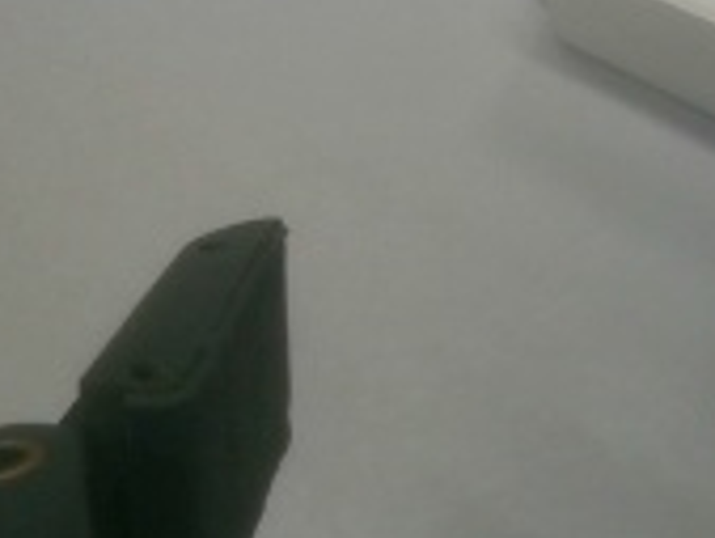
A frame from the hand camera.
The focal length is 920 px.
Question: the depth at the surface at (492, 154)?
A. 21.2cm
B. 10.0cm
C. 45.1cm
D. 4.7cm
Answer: A

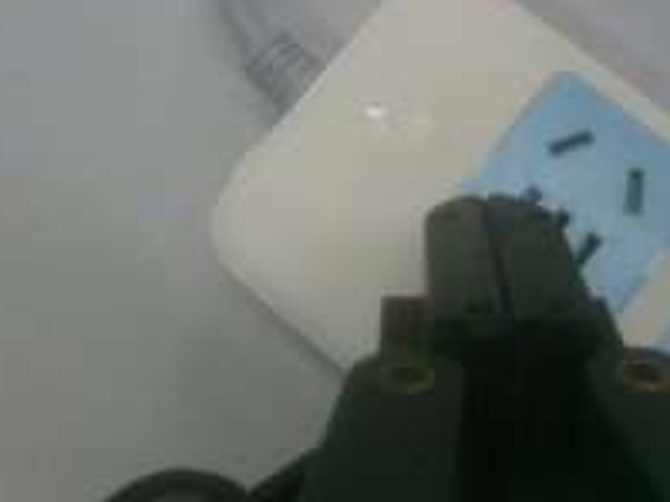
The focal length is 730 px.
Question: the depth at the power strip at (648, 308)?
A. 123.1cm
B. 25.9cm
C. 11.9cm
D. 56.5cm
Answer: C

